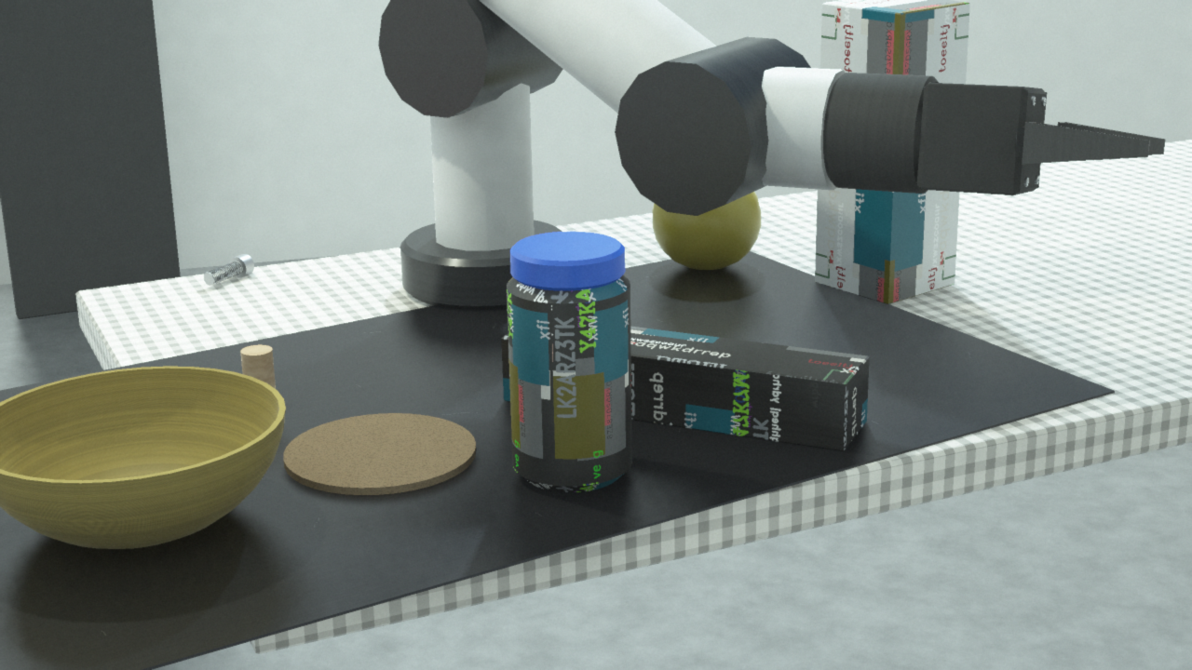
Camera-to-jar at x=570, y=360 range? No need to be exact.
=> roughly 816 mm
Find the depth of the bolt at x=231, y=270. No need to be exact.
=> roughly 1195 mm
Judging from the image, how far is the bowl at x=136, y=443 from the bolt at x=231, y=270? No need to be exact.
=> roughly 343 mm
